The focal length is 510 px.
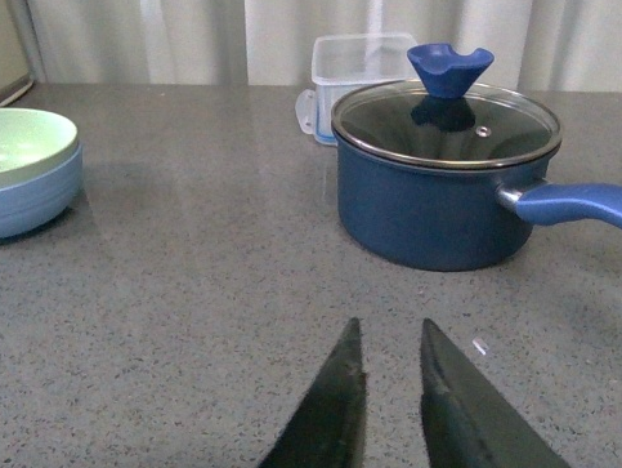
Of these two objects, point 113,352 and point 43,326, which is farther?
point 43,326

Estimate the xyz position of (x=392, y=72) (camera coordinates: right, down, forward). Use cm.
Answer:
(11.6, -22.9, 71.5)

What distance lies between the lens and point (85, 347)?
0.31 m

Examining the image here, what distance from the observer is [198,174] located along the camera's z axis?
0.51 m

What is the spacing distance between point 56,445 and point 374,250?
0.23 meters

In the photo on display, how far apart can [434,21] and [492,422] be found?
71.7 centimetres

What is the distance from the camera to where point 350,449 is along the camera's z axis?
68 mm

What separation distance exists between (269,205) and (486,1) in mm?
446

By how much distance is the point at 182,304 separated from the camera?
0.34 metres

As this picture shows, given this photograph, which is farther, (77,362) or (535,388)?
(77,362)

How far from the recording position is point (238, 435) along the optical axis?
0.26 metres

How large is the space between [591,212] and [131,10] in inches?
26.43

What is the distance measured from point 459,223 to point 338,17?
1.558 ft

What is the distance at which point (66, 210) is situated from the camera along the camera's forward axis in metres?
0.45

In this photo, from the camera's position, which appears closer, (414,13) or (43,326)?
(43,326)

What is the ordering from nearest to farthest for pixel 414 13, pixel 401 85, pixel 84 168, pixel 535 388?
pixel 535 388 < pixel 401 85 < pixel 84 168 < pixel 414 13

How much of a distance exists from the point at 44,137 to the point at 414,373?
1.216 ft

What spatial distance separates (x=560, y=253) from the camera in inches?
14.88

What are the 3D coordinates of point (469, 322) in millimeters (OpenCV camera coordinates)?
(100, 56, 319)

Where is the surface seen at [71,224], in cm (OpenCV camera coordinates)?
(-19.6, -0.8, 42.9)

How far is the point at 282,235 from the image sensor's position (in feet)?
1.34

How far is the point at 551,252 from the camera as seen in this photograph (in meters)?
0.38

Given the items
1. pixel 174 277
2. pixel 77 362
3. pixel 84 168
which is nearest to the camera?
pixel 77 362
